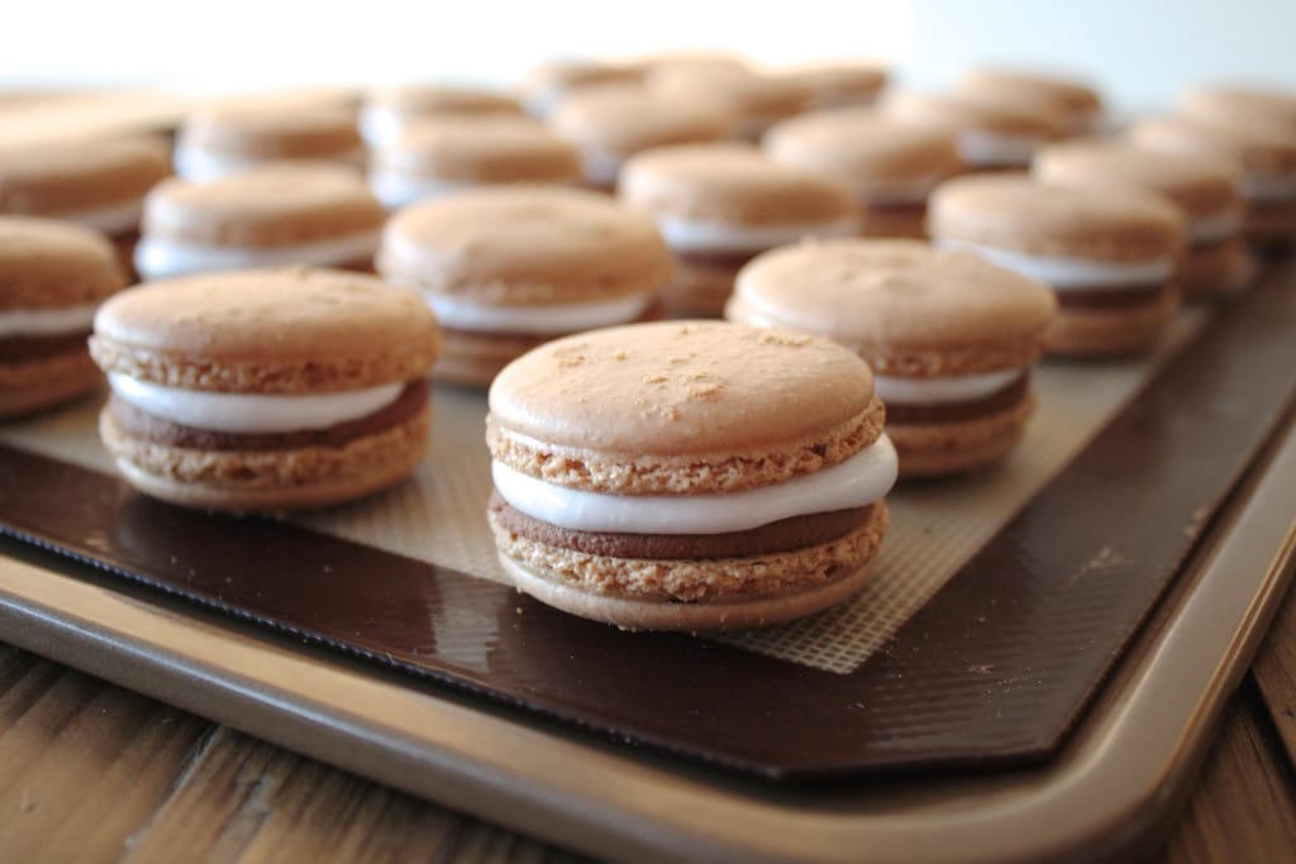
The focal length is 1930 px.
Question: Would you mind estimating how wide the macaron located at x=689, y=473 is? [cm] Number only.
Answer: 4.5

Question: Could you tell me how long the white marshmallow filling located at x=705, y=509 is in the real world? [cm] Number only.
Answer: 4.3

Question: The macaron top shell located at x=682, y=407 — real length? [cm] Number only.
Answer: 4.3

